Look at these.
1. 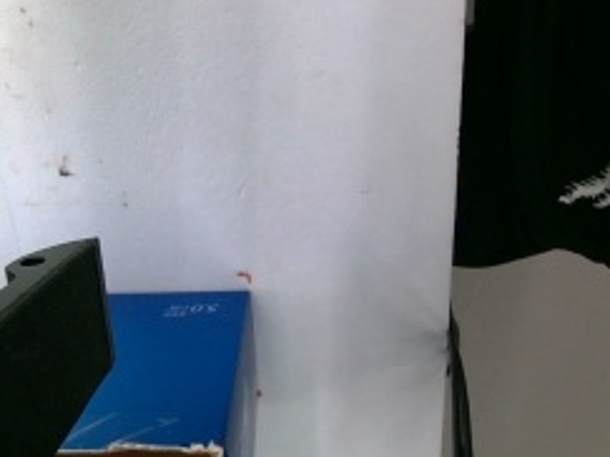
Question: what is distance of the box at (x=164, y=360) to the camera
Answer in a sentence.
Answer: The camera is separated from the box at (x=164, y=360) by 29.8 cm.

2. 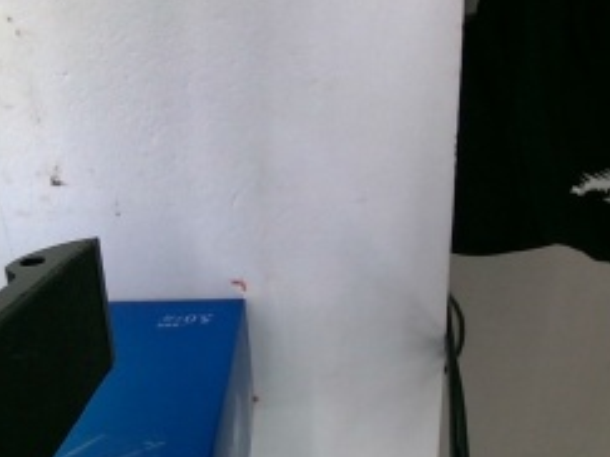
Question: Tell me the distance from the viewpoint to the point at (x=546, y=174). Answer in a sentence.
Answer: The camera is separated from the point at (x=546, y=174) by 41.8 cm.

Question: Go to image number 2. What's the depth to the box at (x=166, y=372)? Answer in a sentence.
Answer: From where the picture was taken, the box at (x=166, y=372) is about 29.8 cm away.

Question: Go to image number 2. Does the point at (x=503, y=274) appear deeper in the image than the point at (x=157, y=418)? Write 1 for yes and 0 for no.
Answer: 1

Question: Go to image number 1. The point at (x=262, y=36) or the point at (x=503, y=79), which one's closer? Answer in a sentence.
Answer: Of the point at (x=262, y=36) and the point at (x=503, y=79), the one nearer the lens is the point at (x=262, y=36).

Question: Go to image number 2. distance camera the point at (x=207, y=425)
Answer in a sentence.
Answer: Relative to the camera, the point at (x=207, y=425) sits at a depth of 25.6 cm.

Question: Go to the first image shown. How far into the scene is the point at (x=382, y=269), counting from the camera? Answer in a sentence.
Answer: By my estimate, the point at (x=382, y=269) is 38.4 cm from the camera.

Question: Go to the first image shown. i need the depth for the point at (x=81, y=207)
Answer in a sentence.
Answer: The range from the camera to the point at (x=81, y=207) is 36.5 cm.

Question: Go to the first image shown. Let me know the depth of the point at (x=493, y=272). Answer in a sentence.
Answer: Looking through the camera, the point at (x=493, y=272) is about 105.7 cm away.

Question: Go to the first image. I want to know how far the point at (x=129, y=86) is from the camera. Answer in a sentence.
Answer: The z-distance from the camera to the point at (x=129, y=86) is 34.4 cm.

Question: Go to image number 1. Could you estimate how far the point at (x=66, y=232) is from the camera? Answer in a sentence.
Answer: The distance between the camera and the point at (x=66, y=232) comes out to 37.0 cm.

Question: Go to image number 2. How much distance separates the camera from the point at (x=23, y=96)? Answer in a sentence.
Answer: Looking through the camera, the point at (x=23, y=96) is about 33.8 cm away.

